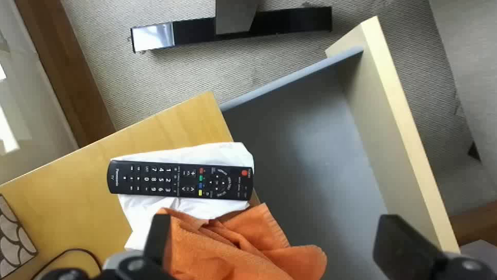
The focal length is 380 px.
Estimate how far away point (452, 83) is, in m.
1.274
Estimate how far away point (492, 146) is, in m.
1.074
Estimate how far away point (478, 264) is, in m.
0.115
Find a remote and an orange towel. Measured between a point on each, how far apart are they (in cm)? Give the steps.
Remote: pixel (136, 177), depth ≈ 55.9 cm
Orange towel: pixel (232, 254), depth ≈ 46.1 cm
Gap in the image plane ≈ 16.4 cm
Depth gap = 55.9 - 46.1 = 9.8 cm
Straight-line distance = √(gap in the image plane² + depth gap²) = √(16.4² + 9.8²) = 19.1 cm
